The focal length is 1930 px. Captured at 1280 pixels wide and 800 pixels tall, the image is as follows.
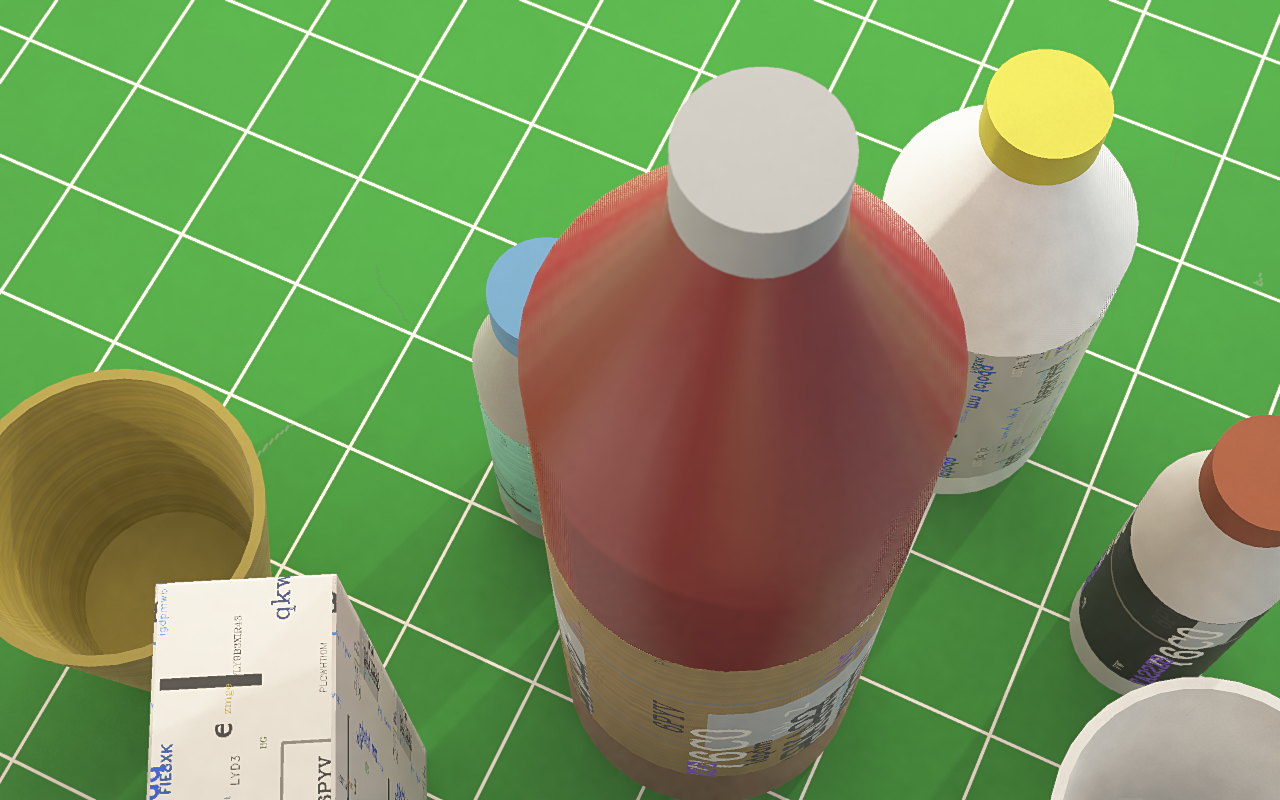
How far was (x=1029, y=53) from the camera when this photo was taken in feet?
1.51

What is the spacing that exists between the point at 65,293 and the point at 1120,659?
0.36 metres

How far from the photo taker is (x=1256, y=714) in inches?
19.81

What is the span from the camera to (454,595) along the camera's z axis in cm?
59.9

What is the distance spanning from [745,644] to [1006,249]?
133 millimetres

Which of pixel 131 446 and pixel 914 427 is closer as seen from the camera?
pixel 914 427

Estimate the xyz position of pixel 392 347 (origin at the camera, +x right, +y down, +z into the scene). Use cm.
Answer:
(-8.1, -1.7, 63.1)

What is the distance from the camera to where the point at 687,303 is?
0.33 m

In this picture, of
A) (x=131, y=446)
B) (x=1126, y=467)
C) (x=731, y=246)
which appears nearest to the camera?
(x=731, y=246)

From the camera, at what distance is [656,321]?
0.33m

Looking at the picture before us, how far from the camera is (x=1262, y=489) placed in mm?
464

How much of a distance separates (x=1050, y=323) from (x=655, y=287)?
194 millimetres

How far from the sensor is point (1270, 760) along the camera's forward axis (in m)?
0.52

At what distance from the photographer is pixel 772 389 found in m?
0.33

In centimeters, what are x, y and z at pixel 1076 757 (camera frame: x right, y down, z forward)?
(11.1, 9.1, 49.2)

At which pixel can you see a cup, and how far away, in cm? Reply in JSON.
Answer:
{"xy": [120, 514], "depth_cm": 59.6}

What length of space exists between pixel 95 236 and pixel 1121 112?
0.35 meters

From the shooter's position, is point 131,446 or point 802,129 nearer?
point 802,129
